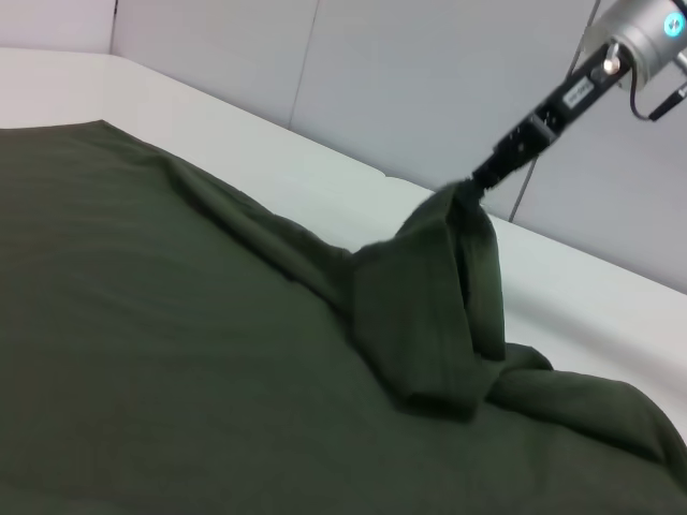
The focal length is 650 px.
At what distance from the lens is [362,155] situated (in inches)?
39.50

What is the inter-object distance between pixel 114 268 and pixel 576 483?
0.34 m

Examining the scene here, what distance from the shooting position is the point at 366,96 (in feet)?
3.21

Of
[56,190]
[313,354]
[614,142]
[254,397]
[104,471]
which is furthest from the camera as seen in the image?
[614,142]

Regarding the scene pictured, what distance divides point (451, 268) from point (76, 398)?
0.871 feet

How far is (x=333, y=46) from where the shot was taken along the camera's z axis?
3.236ft

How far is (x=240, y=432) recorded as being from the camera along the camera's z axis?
35.8 centimetres

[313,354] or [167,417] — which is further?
[313,354]

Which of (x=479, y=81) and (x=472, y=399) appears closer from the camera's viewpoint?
(x=472, y=399)

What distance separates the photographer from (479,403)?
0.44 meters

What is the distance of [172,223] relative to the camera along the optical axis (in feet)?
1.92

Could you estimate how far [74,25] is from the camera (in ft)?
3.61

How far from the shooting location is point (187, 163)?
732mm

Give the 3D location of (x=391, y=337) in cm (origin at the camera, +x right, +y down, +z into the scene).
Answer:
(4.0, 5.4, 46.9)

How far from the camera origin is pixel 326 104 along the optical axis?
1.01 meters

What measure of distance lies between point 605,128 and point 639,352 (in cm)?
34.2

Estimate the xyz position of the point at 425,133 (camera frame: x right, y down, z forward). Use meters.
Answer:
(0.129, -0.186, 0.946)

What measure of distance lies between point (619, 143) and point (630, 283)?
0.583ft

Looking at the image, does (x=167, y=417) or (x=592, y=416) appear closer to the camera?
(x=167, y=417)

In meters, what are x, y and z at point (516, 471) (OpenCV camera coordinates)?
(0.106, 0.124, 0.388)

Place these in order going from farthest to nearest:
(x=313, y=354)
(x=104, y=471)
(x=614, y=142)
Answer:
(x=614, y=142)
(x=313, y=354)
(x=104, y=471)

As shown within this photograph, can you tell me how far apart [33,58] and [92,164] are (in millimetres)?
448

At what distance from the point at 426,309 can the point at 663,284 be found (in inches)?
19.48
